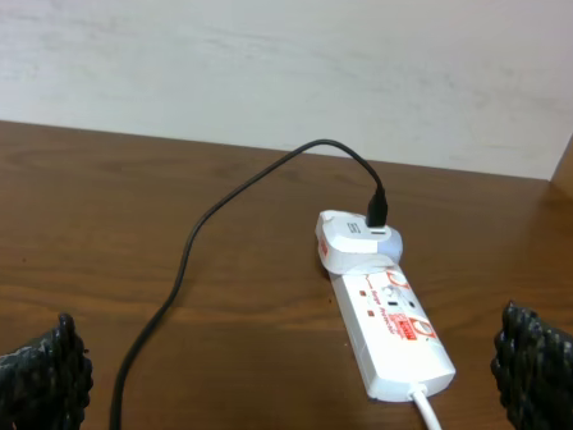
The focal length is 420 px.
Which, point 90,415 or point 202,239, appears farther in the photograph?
point 202,239

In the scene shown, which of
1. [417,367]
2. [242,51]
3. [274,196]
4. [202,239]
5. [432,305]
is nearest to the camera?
[417,367]

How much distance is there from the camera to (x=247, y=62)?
557mm

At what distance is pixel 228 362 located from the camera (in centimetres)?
29.4

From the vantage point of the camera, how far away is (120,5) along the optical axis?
0.51m

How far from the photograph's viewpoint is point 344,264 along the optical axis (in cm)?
35.3

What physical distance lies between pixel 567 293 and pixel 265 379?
341mm

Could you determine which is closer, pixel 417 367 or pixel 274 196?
pixel 417 367

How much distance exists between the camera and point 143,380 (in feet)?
0.89

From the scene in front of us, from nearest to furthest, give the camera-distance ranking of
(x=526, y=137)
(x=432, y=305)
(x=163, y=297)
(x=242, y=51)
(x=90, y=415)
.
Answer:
(x=90, y=415) → (x=163, y=297) → (x=432, y=305) → (x=242, y=51) → (x=526, y=137)

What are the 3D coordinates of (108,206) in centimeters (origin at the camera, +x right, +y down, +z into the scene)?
(-18.7, -0.9, 43.0)

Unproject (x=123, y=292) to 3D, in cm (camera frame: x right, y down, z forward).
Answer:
(-13.1, 6.2, 33.2)

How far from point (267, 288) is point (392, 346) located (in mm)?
118

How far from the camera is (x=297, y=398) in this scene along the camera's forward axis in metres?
0.28

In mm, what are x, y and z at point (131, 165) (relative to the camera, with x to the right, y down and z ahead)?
(-194, -62, 514)

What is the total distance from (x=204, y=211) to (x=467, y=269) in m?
0.29

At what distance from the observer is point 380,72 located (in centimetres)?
58.4

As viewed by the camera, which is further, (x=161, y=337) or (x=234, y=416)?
(x=161, y=337)

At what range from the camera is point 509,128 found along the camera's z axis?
2.143 ft

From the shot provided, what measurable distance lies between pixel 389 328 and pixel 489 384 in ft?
0.29

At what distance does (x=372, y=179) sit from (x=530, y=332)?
52.0 centimetres

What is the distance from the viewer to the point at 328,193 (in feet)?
1.76

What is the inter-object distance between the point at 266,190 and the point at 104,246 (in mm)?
210
